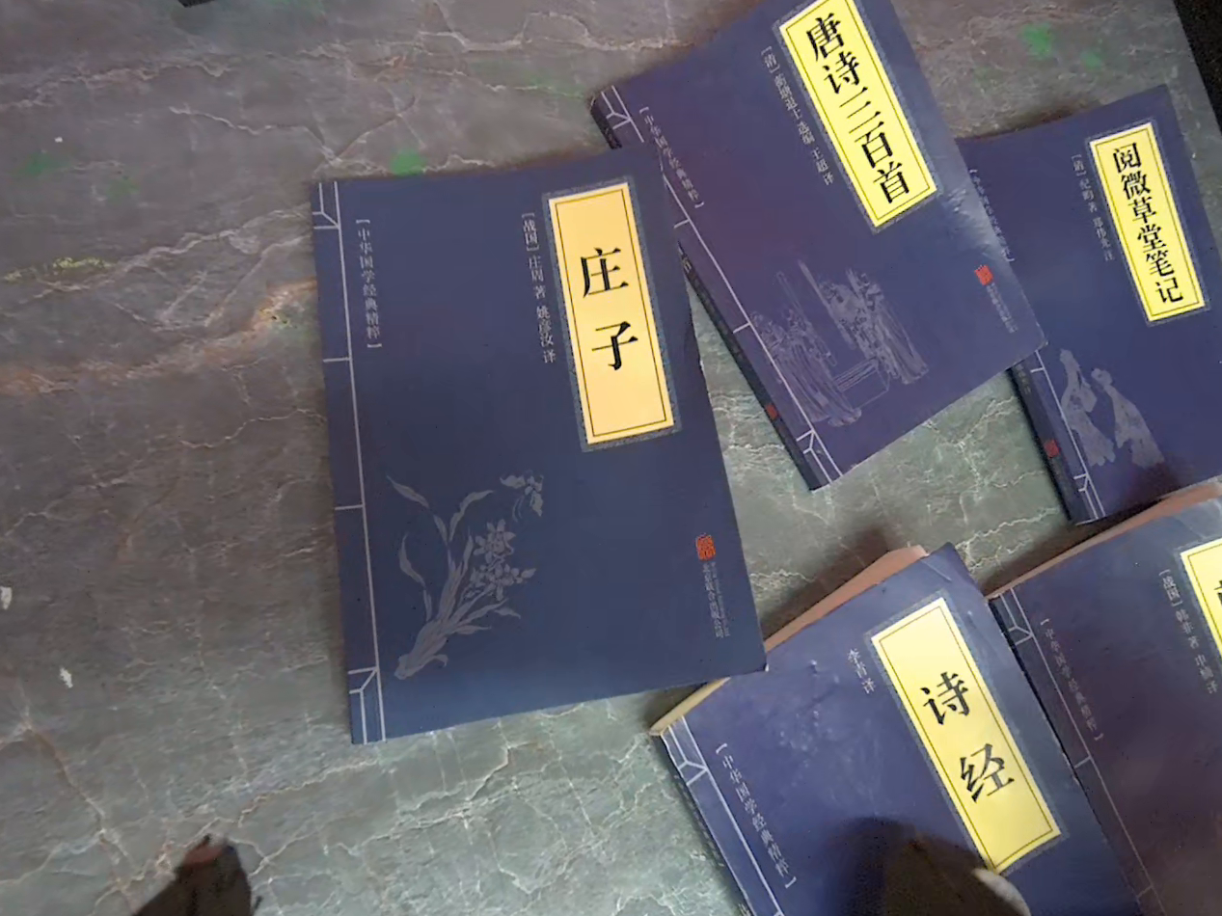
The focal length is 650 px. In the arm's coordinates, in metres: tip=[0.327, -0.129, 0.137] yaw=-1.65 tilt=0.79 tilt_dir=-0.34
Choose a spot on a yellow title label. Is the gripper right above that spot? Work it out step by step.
Yellow title label: pixel (824, 33)
Spot straight below the gripper: (475, 783)
Error right in the picture ≈ 0.137 m
Error up in the picture ≈ 0.286 m
Picture right, in the arm's axes = (cos(yaw), sin(yaw)) = (cos(-1.65), sin(-1.65)) = (-0.079, -0.997)
Picture up, in the arm's axes = (-sin(yaw), cos(yaw)) = (0.997, -0.079)
Move = error right × picture right + error up × picture up = 0.137 × (-0.079, -0.997) + 0.286 × (0.997, -0.079) = (0.274, -0.159) m
Goal = tip + move = (0.327, -0.129) + (0.274, -0.159) = (0.601, -0.288) m
Length of the move = √(0.274² + (-0.159)²) = 0.317 m
Lined up (within 0.02 m)? 0.317 ≥ 0.02, so no
